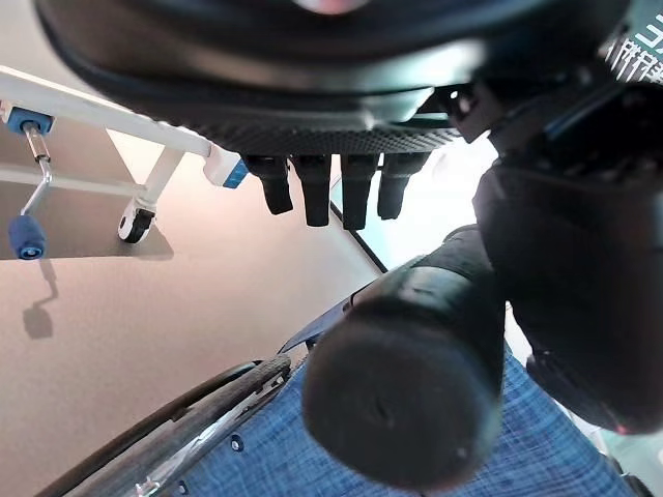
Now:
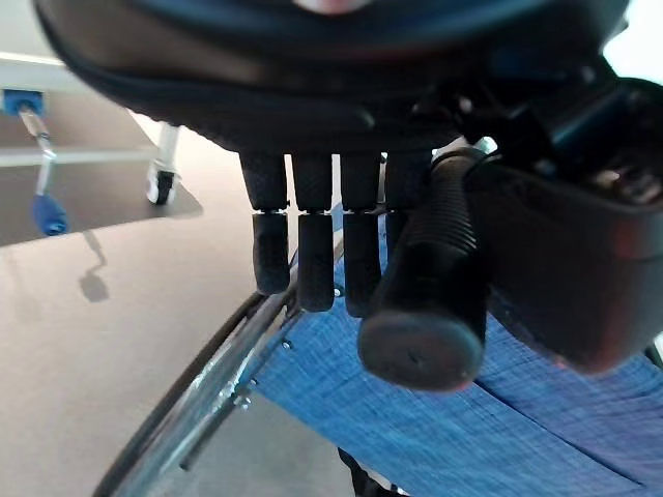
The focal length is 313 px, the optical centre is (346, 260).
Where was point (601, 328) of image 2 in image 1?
on the gripper
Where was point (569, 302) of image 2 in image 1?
on the gripper
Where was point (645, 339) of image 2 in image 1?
on the gripper
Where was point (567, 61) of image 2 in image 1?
on the gripper
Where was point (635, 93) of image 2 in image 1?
on the gripper
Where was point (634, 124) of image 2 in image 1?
on the gripper
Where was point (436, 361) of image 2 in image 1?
on the gripper
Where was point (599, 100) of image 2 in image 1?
on the gripper
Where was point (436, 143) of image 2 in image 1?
on the gripper
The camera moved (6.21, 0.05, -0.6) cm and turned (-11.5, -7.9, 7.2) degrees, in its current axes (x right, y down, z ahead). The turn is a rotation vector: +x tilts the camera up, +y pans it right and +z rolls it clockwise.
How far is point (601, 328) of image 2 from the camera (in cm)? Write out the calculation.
Same point in image 1: it moves with the camera, so can't triangulate
Depth ≈ 6.0 cm
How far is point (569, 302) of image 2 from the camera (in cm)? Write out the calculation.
Same point in image 1: it moves with the camera, so can't triangulate
Depth ≈ 6.2 cm
